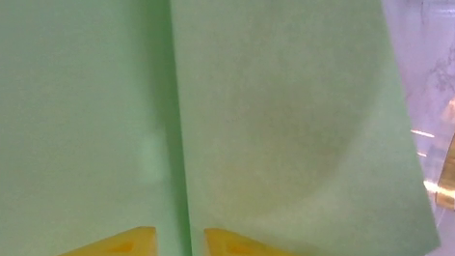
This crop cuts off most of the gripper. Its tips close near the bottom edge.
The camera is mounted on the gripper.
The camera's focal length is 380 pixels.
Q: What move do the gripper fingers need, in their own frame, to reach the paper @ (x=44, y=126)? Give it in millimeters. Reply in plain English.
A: 30 mm left, 33 mm up and 3 mm forward from the fingertips.
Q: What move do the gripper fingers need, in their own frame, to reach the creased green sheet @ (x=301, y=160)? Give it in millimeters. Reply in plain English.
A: 32 mm right, 15 mm up and 17 mm forward from the fingertips.
